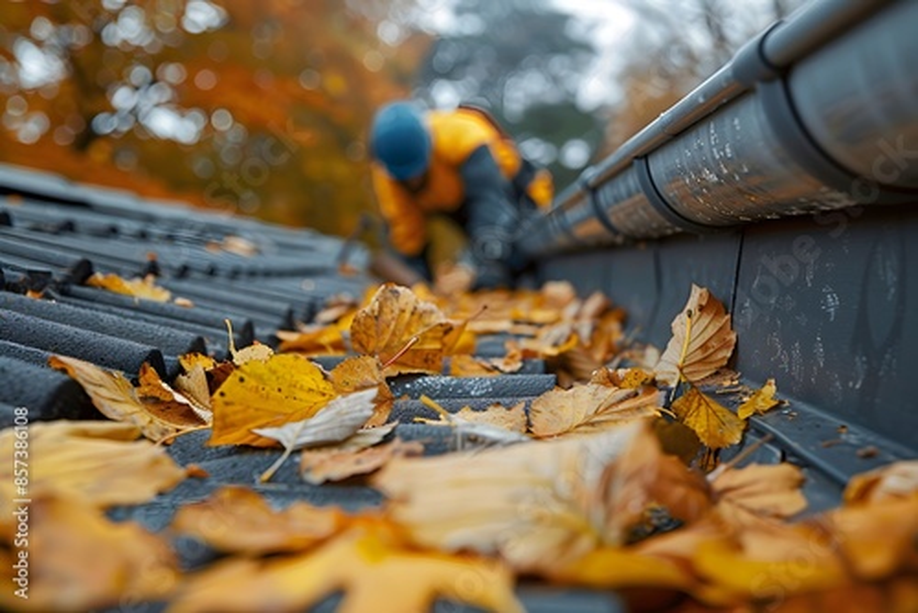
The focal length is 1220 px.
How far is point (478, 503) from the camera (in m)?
1.281
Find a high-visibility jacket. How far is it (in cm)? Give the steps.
Pixel: (456, 177)
Edges: (382, 215), (518, 153)
Apparent span = sqrt((518 - 382)^2 + (215 - 153)^2) = 149 px
Real span: about 49.4 cm
Distance = focal length * real span / apparent span = 1220 * 49.4 / 149 = 404.5 cm
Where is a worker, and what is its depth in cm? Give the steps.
Pixel: (454, 191)
Edges: (391, 103), (513, 276)
Apparent span = sqrt((513 - 391)^2 + (276 - 103)^2) = 212 px
Real span: about 68.2 cm
Distance = focal length * real span / apparent span = 1220 * 68.2 / 212 = 392.5 cm
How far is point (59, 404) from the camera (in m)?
1.453
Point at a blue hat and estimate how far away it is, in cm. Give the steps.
Pixel: (401, 140)
Edges: (391, 103), (410, 177)
Apparent span = sqrt((410 - 391)^2 + (177 - 103)^2) = 76 px
Real span: about 23.9 cm
Distance = focal length * real span / apparent span = 1220 * 23.9 / 76 = 383.7 cm
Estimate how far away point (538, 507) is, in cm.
127.8
